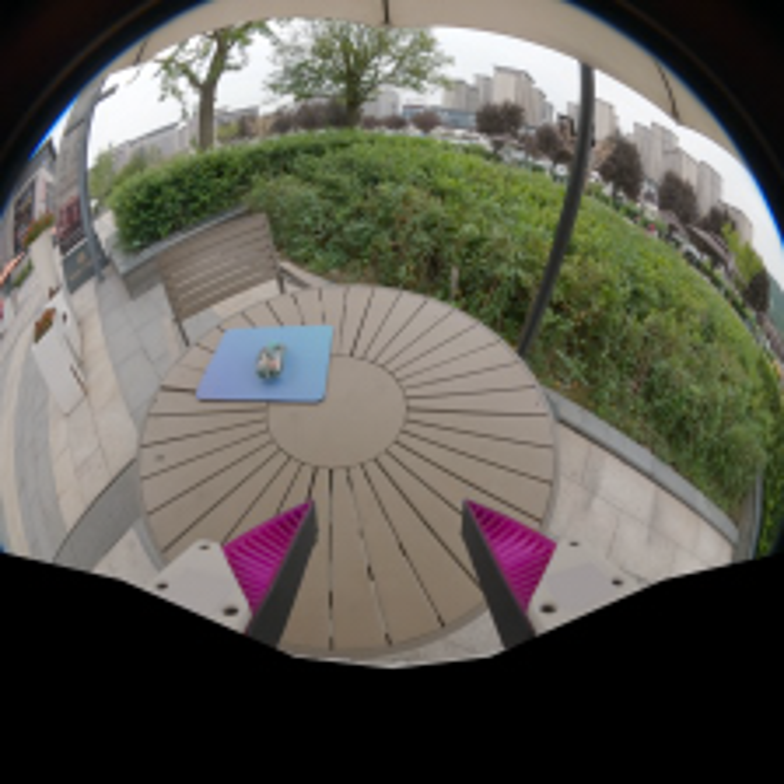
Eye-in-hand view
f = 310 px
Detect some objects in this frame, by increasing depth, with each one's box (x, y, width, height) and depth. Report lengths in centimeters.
- small figurine: [256, 343, 31, 35], 53.6 cm
- blue mat: [196, 326, 136, 76], 55.1 cm
- black metal pole: [518, 63, 77, 294], 56.5 cm
- wooden slatted chair: [158, 214, 132, 132], 92.7 cm

